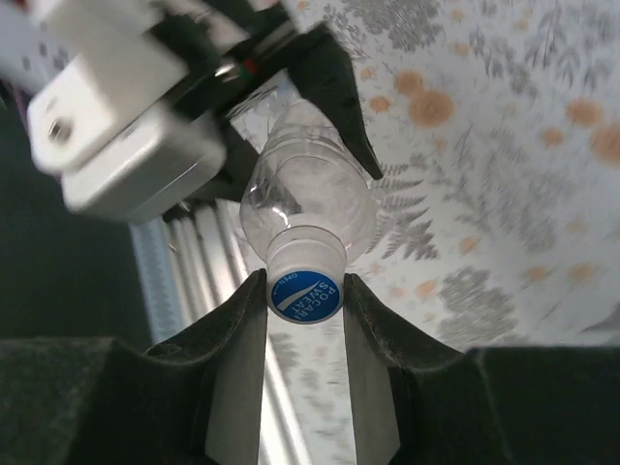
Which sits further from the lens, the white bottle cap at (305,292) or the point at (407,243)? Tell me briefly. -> The point at (407,243) sits farther back.
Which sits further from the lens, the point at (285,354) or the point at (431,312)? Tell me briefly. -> The point at (431,312) sits farther back.
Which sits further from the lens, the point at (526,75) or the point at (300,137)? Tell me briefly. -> The point at (526,75) sits farther back.
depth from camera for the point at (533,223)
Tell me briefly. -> The point at (533,223) sits about 0.351 meters away.
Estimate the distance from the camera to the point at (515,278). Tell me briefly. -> Somewhere near 0.344 meters.
